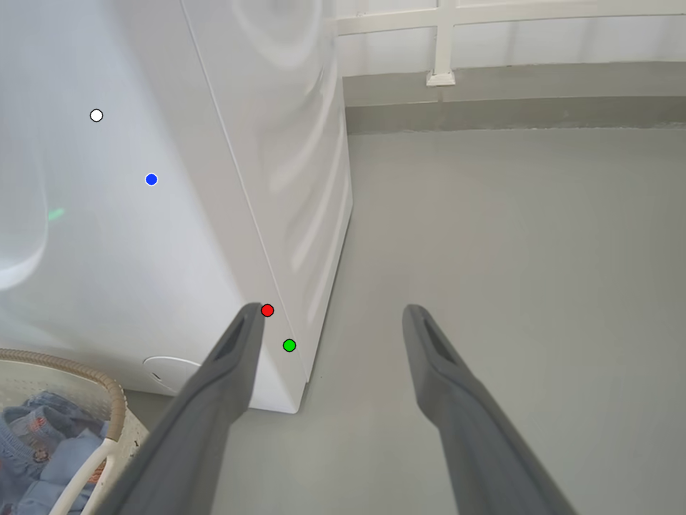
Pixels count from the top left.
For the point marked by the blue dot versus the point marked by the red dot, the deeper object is the point marked by the red dot.
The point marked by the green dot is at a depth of 0.353 metres.
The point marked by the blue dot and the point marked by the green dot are 0.217 metres apart.
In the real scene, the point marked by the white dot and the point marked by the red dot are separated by 0.177 metres, point to point.
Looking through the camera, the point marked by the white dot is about 0.166 metres away.
